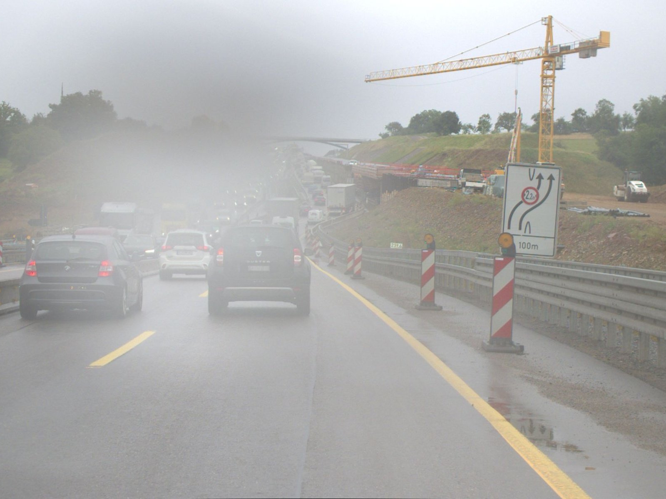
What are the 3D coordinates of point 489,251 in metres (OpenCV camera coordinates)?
(1.99, 0.03, 18.13)

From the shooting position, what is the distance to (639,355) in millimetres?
18264

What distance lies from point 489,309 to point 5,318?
8.96m

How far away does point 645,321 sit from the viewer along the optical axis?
17.7 meters

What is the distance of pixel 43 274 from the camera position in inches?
881

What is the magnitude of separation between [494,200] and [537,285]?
119cm

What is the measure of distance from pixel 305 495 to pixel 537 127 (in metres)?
10.7

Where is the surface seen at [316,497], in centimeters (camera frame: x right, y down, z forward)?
(-9, 137, 793)

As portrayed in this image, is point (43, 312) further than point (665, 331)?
Yes

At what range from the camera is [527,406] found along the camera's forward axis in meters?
18.0

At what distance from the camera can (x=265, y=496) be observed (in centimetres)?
802

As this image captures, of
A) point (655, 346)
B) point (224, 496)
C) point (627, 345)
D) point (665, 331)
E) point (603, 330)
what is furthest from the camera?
point (603, 330)

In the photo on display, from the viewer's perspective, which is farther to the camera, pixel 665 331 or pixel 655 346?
pixel 655 346

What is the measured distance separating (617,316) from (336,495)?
416 inches

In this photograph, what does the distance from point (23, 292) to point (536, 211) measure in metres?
13.0

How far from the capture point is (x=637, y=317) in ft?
59.4

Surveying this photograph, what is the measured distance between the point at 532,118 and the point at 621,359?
3.19 meters

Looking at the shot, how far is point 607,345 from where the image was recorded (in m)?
19.6

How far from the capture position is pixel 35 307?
2240 centimetres

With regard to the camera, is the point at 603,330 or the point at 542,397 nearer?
the point at 542,397

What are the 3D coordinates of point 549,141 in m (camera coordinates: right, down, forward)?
(2.71, -1.34, 17.93)

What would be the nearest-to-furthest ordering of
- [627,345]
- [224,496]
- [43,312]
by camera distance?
[224,496] < [627,345] < [43,312]

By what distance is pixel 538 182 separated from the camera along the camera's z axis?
31433mm
